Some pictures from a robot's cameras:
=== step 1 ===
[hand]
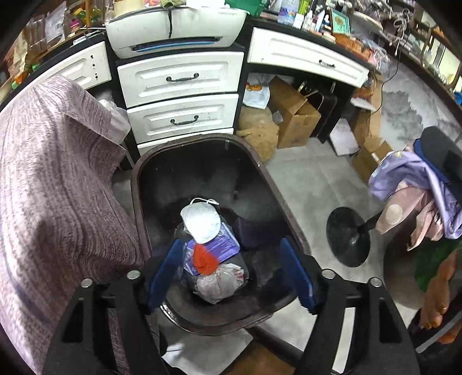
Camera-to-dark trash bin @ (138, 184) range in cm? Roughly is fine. 24
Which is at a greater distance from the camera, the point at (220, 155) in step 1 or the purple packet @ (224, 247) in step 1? purple packet @ (224, 247) in step 1
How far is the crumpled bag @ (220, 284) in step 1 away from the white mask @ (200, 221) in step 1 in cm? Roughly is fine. 17
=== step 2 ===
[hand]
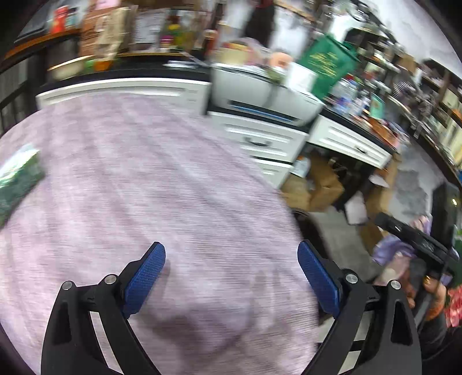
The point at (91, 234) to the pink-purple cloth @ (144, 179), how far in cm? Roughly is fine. 9
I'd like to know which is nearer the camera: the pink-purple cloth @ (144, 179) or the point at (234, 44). pink-purple cloth @ (144, 179)
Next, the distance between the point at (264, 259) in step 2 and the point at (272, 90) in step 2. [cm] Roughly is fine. 53
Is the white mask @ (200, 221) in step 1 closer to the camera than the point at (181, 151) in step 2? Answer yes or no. No
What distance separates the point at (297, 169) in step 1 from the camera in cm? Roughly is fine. 102
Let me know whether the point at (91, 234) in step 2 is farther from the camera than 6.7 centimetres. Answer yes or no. Yes
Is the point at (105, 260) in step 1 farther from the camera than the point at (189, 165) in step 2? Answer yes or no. No
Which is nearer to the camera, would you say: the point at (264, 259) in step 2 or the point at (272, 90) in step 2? point at (264, 259) in step 2
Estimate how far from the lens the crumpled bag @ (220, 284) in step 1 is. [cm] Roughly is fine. 37
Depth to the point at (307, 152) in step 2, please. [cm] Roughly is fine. 119
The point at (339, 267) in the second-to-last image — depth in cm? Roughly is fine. 73
